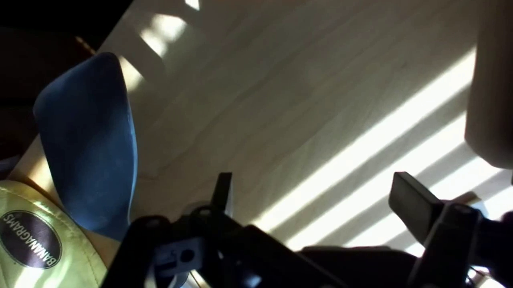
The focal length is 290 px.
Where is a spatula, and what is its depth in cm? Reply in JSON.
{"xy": [87, 140], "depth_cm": 19.9}
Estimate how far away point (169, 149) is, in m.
0.218
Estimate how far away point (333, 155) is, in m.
0.205
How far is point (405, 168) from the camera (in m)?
0.202
